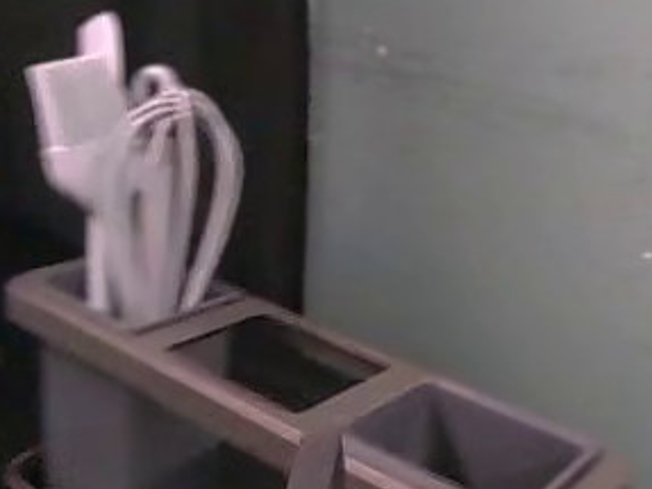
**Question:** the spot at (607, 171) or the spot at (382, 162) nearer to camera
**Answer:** The spot at (607, 171)

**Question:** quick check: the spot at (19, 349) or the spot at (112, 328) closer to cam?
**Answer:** The spot at (112, 328)

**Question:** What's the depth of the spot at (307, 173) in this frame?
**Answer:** 101 cm

